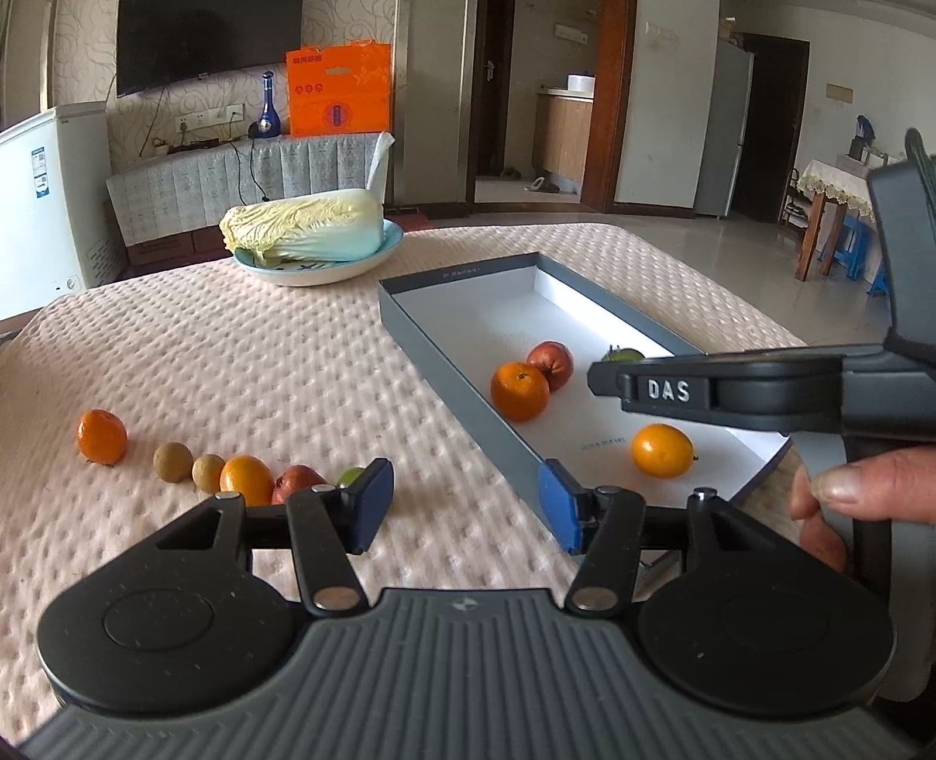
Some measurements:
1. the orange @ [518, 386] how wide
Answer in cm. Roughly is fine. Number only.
4
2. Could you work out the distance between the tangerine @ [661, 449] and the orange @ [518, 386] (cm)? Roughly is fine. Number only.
10
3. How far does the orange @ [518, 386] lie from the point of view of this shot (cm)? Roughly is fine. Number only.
27
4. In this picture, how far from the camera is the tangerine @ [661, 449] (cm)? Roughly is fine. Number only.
23
